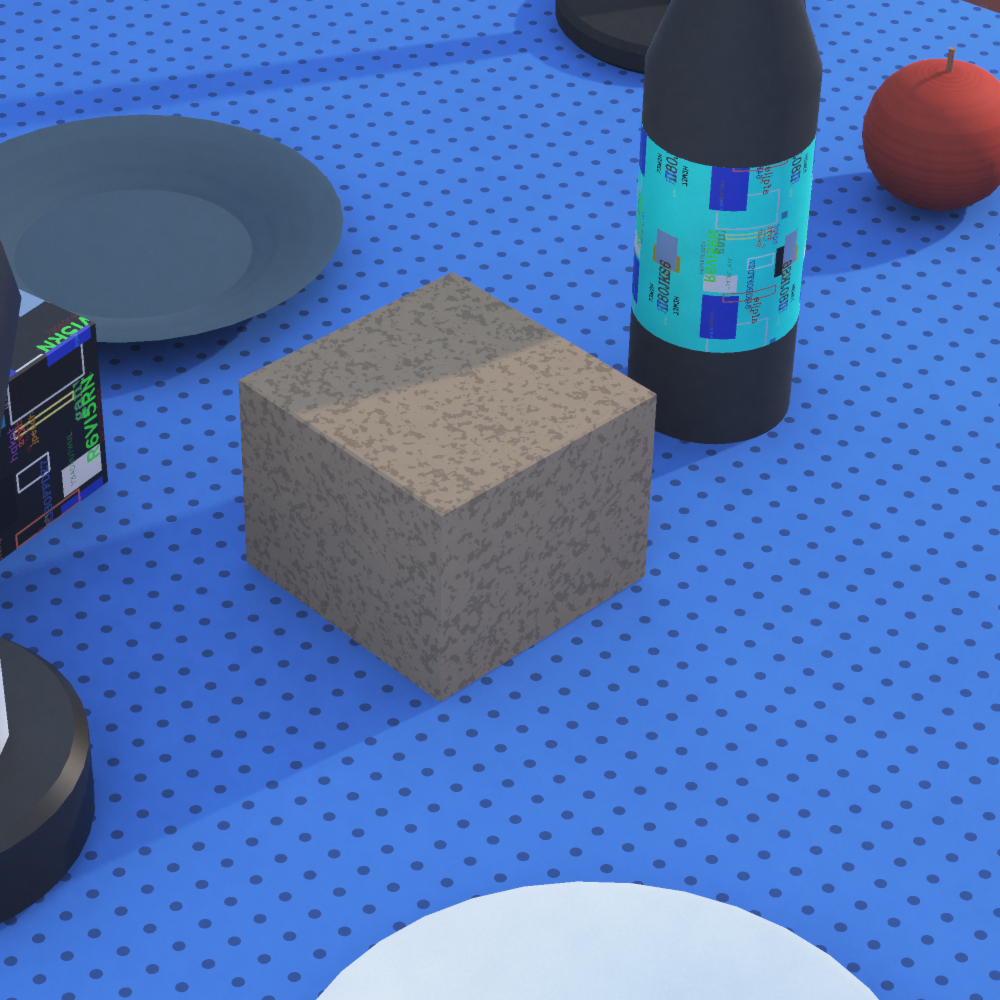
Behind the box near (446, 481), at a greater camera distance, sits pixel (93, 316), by 196 millimetres.
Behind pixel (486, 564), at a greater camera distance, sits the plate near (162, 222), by 233 millimetres.
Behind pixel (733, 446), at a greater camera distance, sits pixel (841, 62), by 223 millimetres.
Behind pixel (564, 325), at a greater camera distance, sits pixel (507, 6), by 199 millimetres.
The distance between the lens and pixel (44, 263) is 1112 millimetres.
